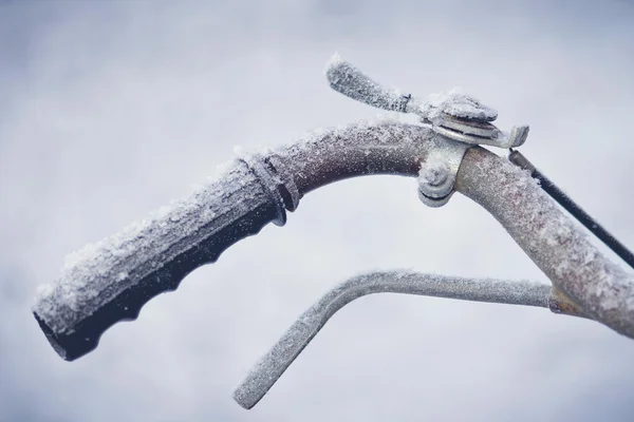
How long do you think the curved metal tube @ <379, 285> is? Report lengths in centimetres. That's around 15.9 cm.
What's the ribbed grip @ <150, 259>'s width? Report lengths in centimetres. That'd be about 3.0 cm.
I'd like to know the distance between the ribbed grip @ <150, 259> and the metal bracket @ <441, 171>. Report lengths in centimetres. My estimate is 13.0 cm.
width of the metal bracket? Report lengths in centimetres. Looks like 1.7 cm.
